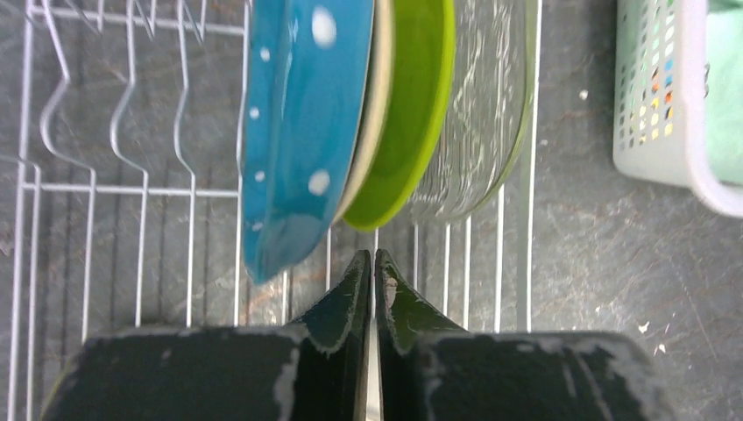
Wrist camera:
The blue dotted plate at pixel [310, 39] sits 8 centimetres from the gripper's fingertips.
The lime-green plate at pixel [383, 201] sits 18 centimetres from the camera.
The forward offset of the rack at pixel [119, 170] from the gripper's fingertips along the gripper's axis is 11 centimetres.
